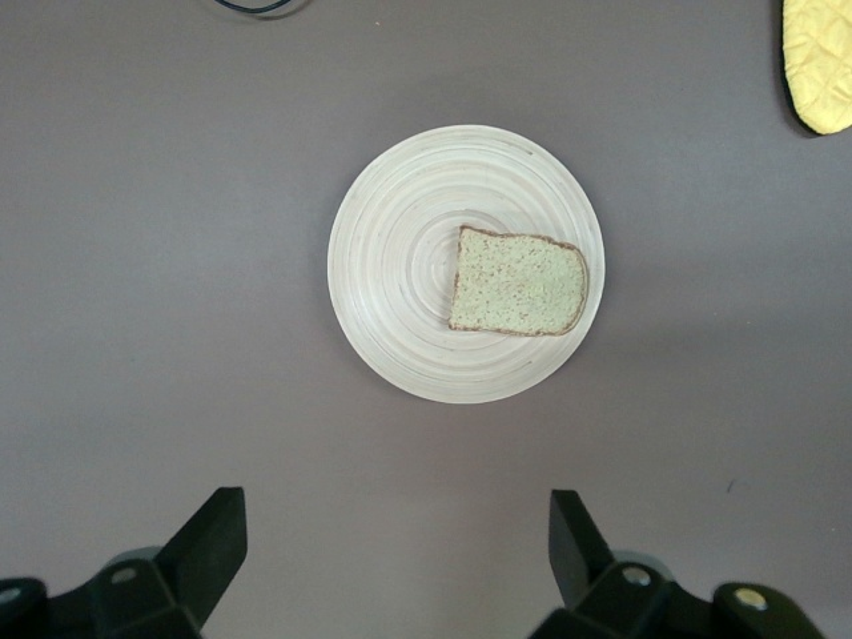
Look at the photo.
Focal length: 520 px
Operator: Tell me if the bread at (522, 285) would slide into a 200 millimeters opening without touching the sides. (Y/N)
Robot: Y
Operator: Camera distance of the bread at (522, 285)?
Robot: ~56.8 centimeters
